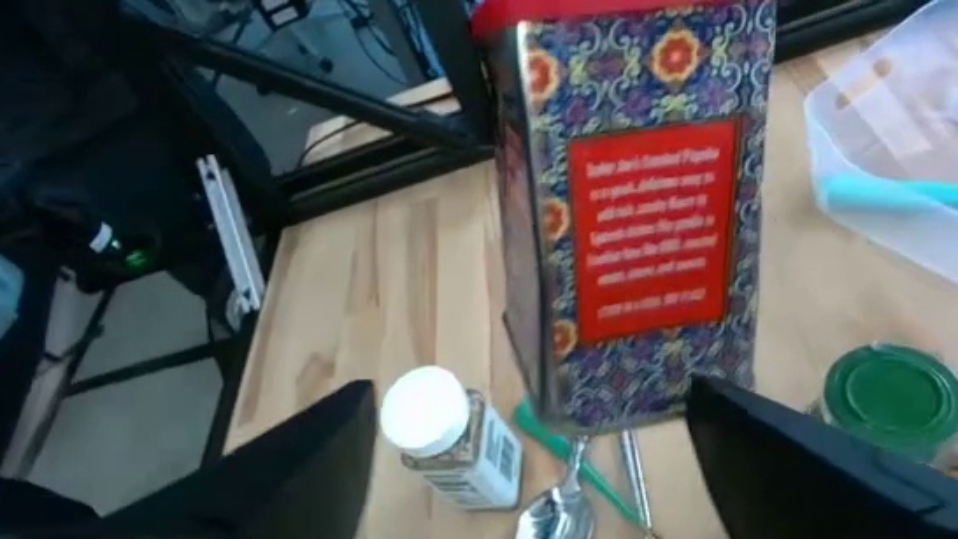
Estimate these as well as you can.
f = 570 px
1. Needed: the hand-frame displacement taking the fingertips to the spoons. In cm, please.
2.2 cm right, 16.4 cm down, 16.4 cm forward
